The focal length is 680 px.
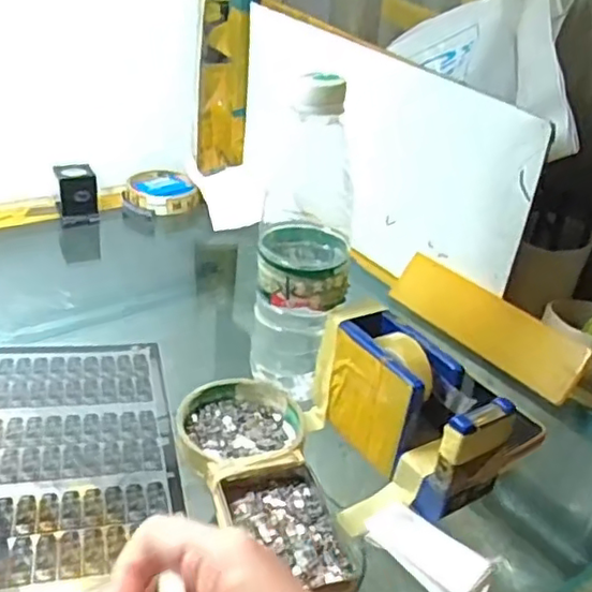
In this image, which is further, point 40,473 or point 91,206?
point 91,206

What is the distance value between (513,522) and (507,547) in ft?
0.076

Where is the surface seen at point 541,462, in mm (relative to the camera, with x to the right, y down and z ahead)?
(231, 157, 637)

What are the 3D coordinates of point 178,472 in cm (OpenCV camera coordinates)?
(-7.3, 10.9, 41.7)

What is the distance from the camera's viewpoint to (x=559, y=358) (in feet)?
1.753

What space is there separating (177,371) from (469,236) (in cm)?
37.9

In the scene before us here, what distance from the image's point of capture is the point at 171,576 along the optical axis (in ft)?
0.903

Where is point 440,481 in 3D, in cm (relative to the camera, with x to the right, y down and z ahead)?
(8.4, 10.7, 39.1)

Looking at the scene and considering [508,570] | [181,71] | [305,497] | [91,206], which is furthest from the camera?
[181,71]

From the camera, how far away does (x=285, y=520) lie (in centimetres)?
39.1

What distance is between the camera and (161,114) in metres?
0.851

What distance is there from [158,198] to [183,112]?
142 millimetres

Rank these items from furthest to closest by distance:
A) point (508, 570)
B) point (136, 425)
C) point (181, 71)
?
1. point (181, 71)
2. point (508, 570)
3. point (136, 425)

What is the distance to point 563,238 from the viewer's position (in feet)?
2.098

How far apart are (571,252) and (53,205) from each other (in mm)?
541

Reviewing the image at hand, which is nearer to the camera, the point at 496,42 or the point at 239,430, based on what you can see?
the point at 239,430

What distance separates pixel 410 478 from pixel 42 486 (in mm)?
220

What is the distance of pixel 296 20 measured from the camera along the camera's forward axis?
72.9 centimetres

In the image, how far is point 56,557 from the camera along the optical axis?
352 mm

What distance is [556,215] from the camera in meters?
0.636

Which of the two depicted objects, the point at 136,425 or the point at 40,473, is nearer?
the point at 40,473

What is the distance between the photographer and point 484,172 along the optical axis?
0.575 metres

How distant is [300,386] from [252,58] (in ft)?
1.499
